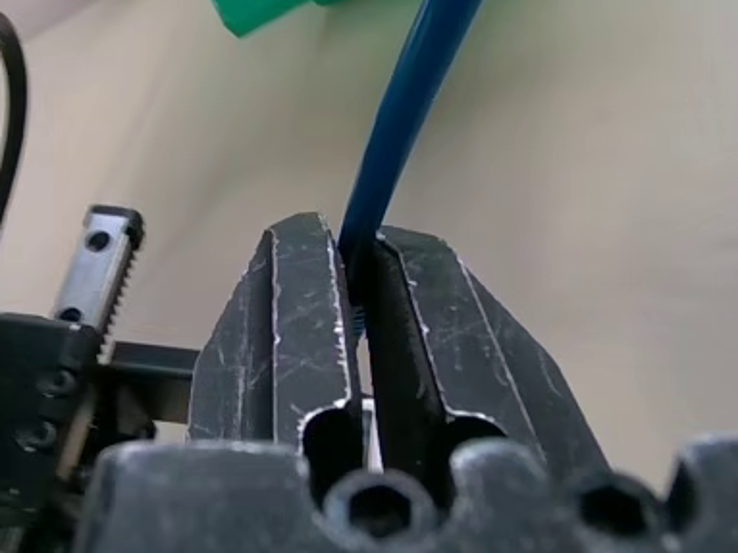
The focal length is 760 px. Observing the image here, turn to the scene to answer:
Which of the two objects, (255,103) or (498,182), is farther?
(255,103)

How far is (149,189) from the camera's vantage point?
0.269m

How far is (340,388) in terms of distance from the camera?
67 millimetres

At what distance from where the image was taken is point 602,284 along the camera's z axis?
5.95 inches

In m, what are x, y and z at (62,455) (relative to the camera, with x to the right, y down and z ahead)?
(-0.052, 0.030, 0.125)

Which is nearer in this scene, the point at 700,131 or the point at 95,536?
the point at 95,536

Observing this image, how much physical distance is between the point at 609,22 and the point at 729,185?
0.051 metres

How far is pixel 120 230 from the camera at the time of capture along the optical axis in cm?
16.3

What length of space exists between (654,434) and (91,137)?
25.9 cm

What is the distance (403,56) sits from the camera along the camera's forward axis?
3.15 inches

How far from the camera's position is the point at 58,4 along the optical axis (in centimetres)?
41.6

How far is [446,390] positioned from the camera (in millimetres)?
69

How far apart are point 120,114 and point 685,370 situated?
245 millimetres

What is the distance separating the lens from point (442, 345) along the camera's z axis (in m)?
0.074

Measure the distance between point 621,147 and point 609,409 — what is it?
0.054 metres

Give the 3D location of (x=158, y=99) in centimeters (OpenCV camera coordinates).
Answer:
(-8.3, -7.0, 29.0)

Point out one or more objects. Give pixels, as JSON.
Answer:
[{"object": "blue cable", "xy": [455, 18]}]
